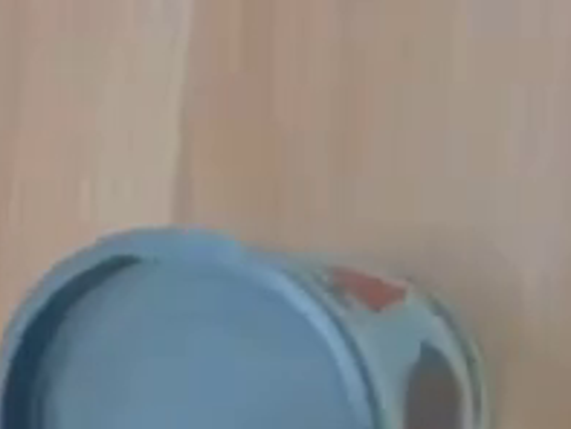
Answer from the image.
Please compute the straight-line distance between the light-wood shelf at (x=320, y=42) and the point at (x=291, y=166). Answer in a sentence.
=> The light-wood shelf at (x=320, y=42) and the point at (x=291, y=166) are 0.029 meters apart.
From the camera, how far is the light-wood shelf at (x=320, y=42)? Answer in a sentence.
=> Along the camera's viewing axis, the light-wood shelf at (x=320, y=42) is 0.220 meters out.
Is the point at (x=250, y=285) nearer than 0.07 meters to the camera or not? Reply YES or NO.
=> NO
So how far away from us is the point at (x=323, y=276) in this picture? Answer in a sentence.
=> Looking through the camera, the point at (x=323, y=276) is about 0.142 meters away.
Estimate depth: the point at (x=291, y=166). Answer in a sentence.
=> The distance from the camera to the point at (x=291, y=166) is 0.220 meters.
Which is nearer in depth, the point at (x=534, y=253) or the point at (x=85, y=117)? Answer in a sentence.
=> Of the point at (x=534, y=253) and the point at (x=85, y=117), the camera is closer to the point at (x=534, y=253).
